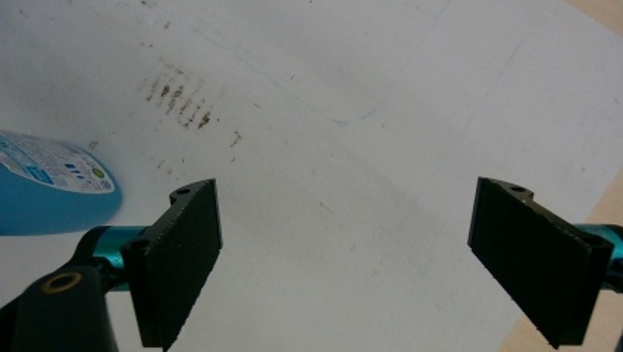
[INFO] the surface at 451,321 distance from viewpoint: 260 millimetres
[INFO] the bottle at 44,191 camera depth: 199 millimetres
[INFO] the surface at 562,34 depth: 271 millimetres
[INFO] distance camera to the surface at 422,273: 263 millimetres
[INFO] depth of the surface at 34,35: 292 millimetres
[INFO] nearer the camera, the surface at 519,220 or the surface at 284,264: the surface at 519,220
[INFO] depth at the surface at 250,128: 278 millimetres
